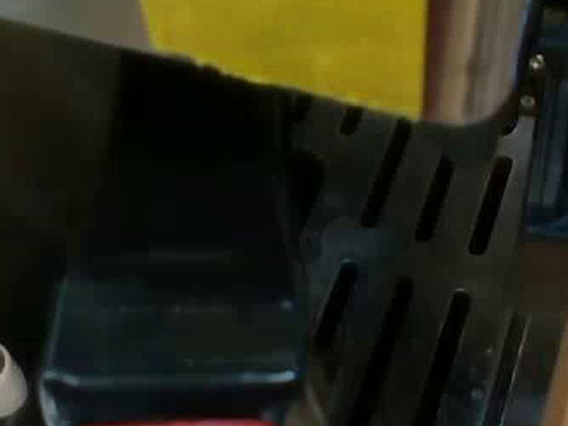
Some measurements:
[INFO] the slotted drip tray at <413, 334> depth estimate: 266 millimeters
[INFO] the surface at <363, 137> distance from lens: 309 millimeters
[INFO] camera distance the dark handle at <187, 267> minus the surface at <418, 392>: -158 millimeters
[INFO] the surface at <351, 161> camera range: 303 millimeters
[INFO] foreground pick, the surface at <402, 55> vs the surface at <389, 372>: the surface at <402, 55>
